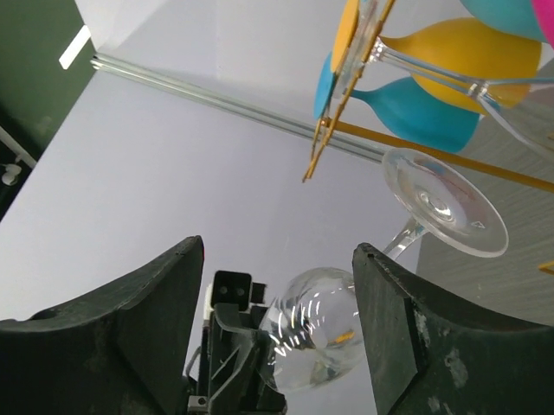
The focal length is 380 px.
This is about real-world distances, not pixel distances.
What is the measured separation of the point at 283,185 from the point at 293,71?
27.8cm

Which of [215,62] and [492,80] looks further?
[215,62]

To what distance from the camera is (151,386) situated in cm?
9.6

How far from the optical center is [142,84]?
0.996m

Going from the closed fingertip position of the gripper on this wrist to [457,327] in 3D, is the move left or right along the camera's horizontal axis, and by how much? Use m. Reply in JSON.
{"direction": "right", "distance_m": 0.032}

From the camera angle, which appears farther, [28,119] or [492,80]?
[28,119]

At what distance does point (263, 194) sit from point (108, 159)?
0.385 metres

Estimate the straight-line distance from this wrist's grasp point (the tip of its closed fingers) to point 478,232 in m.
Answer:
0.092

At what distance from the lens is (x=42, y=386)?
0.185 ft

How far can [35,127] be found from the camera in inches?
81.46

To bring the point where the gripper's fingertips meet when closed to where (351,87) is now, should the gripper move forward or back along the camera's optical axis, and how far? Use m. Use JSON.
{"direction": "forward", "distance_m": 0.085}

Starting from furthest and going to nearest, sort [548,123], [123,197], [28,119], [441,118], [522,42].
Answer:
1. [28,119]
2. [123,197]
3. [441,118]
4. [522,42]
5. [548,123]

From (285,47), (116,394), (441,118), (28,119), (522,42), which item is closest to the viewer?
(116,394)

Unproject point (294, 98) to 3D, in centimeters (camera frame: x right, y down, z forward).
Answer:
(4.4, -26.9, 91.8)

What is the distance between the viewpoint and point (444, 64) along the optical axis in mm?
321

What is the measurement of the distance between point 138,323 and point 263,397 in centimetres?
22.4

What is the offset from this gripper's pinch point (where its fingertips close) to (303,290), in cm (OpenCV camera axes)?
(1.7, 3.4, 8.4)

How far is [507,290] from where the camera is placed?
1.724ft

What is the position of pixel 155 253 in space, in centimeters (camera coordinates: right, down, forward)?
(-27.6, 10.5, 85.4)

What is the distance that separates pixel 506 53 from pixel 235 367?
13.30 inches

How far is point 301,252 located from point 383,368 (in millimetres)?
805

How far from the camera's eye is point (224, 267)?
2.844 ft

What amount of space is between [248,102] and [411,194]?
866mm

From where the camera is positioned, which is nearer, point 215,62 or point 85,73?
point 215,62

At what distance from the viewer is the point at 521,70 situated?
1.025 ft

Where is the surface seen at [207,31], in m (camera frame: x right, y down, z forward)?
(-0.150, -0.379, 0.805)

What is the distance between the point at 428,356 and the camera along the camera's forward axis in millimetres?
73
